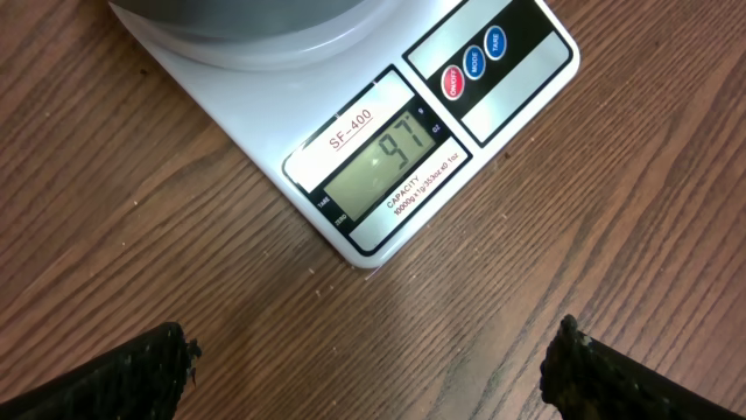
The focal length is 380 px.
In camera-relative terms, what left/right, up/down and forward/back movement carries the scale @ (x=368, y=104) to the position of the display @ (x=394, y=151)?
right 0.4 in / down 0.8 in / forward 0.1 in

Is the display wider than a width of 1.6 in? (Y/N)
N

